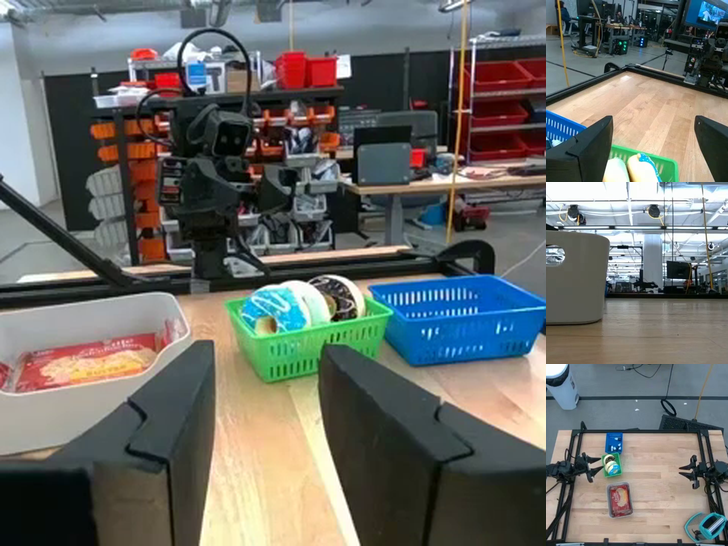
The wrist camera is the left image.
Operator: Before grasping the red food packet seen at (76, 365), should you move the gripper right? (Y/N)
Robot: N.
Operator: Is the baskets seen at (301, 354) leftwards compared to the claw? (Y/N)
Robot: N.
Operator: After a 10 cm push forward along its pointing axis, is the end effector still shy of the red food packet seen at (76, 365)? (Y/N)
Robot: Y.
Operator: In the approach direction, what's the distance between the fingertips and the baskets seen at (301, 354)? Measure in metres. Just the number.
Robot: 0.327
